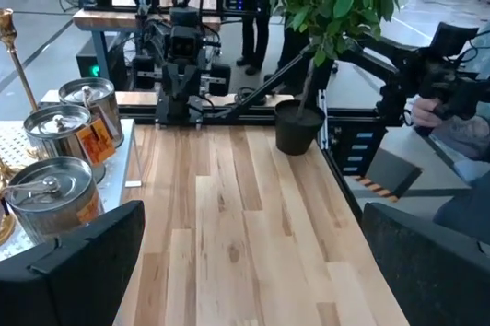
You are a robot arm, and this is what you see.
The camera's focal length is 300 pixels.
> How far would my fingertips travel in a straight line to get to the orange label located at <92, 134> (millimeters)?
About 309 mm
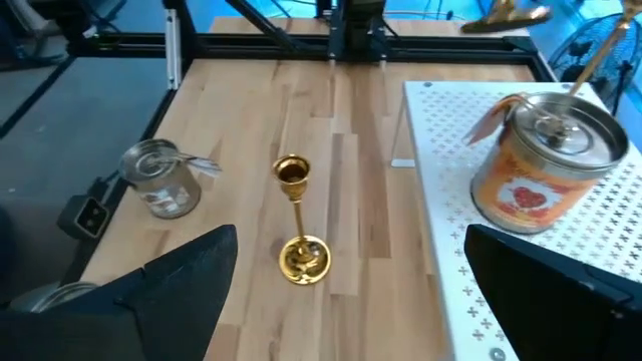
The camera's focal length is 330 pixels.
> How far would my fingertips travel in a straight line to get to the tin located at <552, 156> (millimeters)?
About 178 mm
